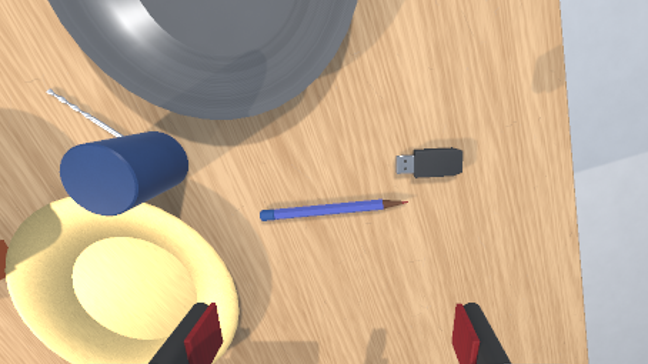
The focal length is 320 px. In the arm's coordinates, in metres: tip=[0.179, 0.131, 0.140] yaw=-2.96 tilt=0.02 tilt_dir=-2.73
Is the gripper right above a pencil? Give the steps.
Pencil: at (327, 209)
Where the gripper would land: (343, 222)
Error right in the picture ≈ -0.011 m
Error up in the picture ≈ 0.013 m
Picture right, in the arm's axes = (cos(yaw), sin(yaw)) = (cos(-2.96), sin(-2.96)) = (-0.984, -0.181)
Picture up, in the arm's axes = (-sin(yaw), cos(yaw)) = (0.181, -0.984)
Move = error right · picture right + error up · picture up = -0.011 · (-0.984, -0.181) + 0.013 · (0.181, -0.984) = (0.013, -0.011) m
New position = tip + move = (0.179, 0.131) + (0.013, -0.011) = (0.192, 0.120) m
Distance to move = √(0.013² + (-0.011)²) = 0.017 m
Lined up (within 0.02 m)? 0.017 < 0.02, so yes
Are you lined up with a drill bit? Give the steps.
Drill bit: at (86, 114)
Where the gripper would land: (343, 222)
Error right in the picture ≈ -0.164 m
Error up in the picture ≈ 0.077 m
Picture right, in the arm's axes = (cos(yaw), sin(yaw)) = (cos(-2.96), sin(-2.96)) = (-0.984, -0.181)
Picture up, in the arm's axes = (-sin(yaw), cos(yaw)) = (0.181, -0.984)
Move = error right · picture right + error up · picture up = -0.164 · (-0.984, -0.181) + 0.077 · (0.181, -0.984) = (0.175, -0.046) m
New position = tip + move = (0.179, 0.131) + (0.175, -0.046) = (0.354, 0.085) m
Distance to move = √(0.175² + (-0.046)²) = 0.181 m
Lined up (within 0.02 m)? 0.181 ≥ 0.02, so no
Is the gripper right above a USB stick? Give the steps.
USB stick: at (431, 163)
Where the gripper would land: (343, 222)
Error right in the picture ≈ 0.060 m
Error up in the picture ≈ 0.045 m
Picture right, in the arm's axes = (cos(yaw), sin(yaw)) = (cos(-2.96), sin(-2.96)) = (-0.984, -0.181)
Picture up, in the arm's axes = (-sin(yaw), cos(yaw)) = (0.181, -0.984)
Move = error right · picture right + error up · picture up = 0.060 · (-0.984, -0.181) + 0.045 · (0.181, -0.984) = (-0.051, -0.055) m
New position = tip + move = (0.179, 0.131) + (-0.051, -0.055) = (0.128, 0.076) m
Distance to move = √((-0.051)² + (-0.055)²) = 0.075 m
Lined up (within 0.02 m)? 0.075 ≥ 0.02, so no
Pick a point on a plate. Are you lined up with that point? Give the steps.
Plate: at (204, 13)
Where the gripper would land: (343, 222)
Error right in the picture ≈ -0.078 m
Error up in the picture ≈ 0.133 m
Picture right, in the arm's axes = (cos(yaw), sin(yaw)) = (cos(-2.96), sin(-2.96)) = (-0.984, -0.181)
Picture up, in the arm's axes = (-sin(yaw), cos(yaw)) = (0.181, -0.984)
Move = error right · picture right + error up · picture up = -0.078 · (-0.984, -0.181) + 0.133 · (0.181, -0.984) = (0.101, -0.117) m
New position = tip + move = (0.179, 0.131) + (0.101, -0.117) = (0.280, 0.014) m
Distance to move = √(0.101² + (-0.117)²) = 0.155 m
Lined up (within 0.02 m)? 0.155 ≥ 0.02, so no
